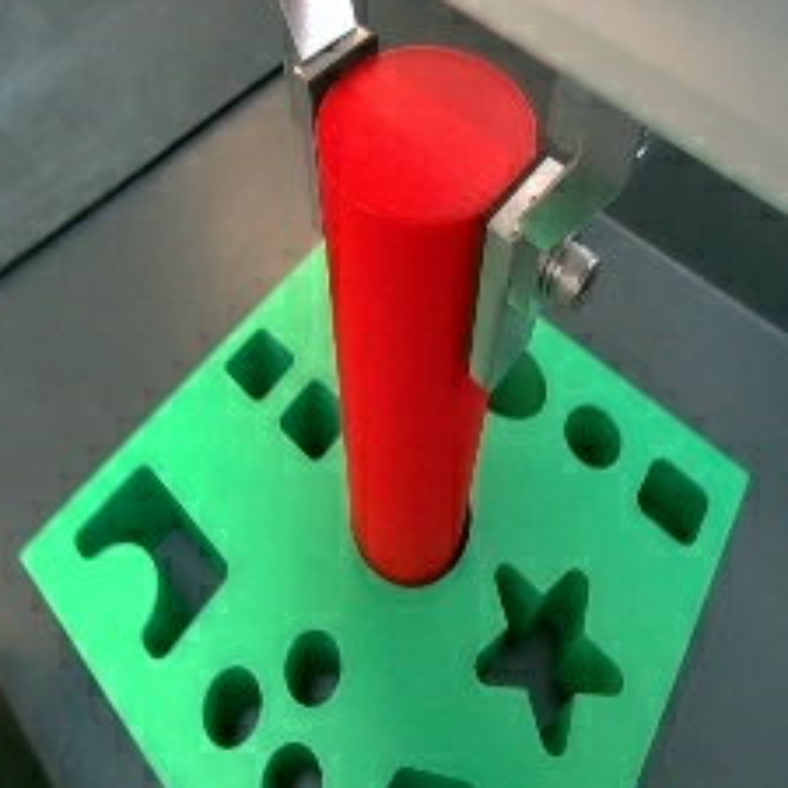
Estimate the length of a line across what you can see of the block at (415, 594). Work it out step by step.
Physical size ≈ 24.9 cm
Edge pixels: (94, 473), (671, 691)
Size in pixels = sqrt((671 - 94)^2 + (691 - 473)^2) = 617 px
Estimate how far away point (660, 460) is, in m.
0.251
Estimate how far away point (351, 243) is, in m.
0.119
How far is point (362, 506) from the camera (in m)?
0.192
